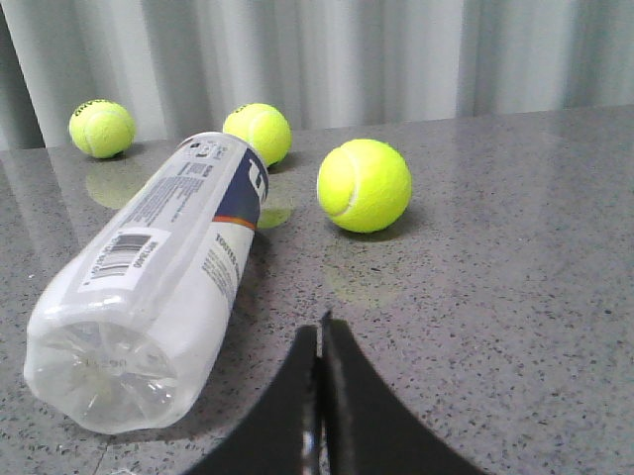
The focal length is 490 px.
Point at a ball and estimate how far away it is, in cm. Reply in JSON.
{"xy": [364, 184], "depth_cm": 31.9}
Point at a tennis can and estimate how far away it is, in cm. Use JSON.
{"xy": [163, 266], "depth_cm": 19.6}
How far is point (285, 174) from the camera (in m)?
0.484
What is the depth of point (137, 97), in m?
0.623
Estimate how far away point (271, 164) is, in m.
0.498
